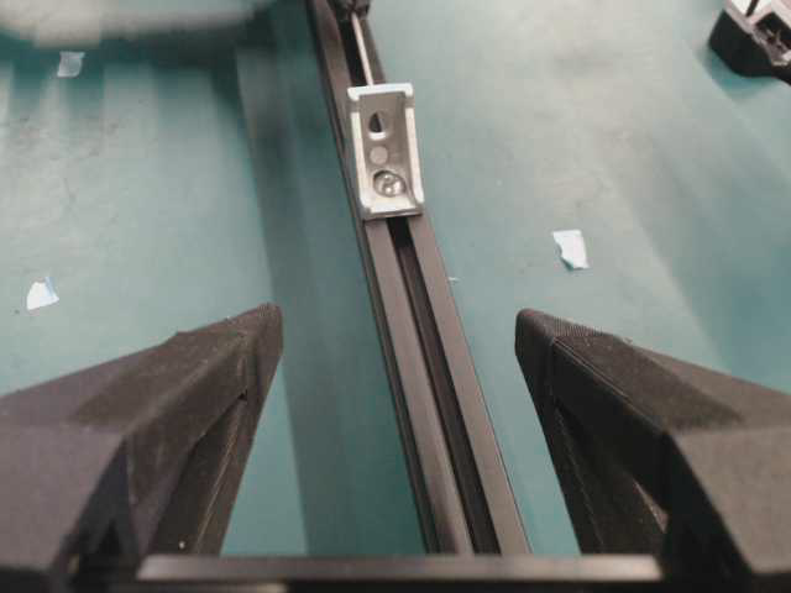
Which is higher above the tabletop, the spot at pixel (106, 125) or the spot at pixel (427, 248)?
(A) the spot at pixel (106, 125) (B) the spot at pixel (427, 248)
(B) the spot at pixel (427, 248)

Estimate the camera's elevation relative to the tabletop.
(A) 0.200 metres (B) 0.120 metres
(A) 0.200 metres

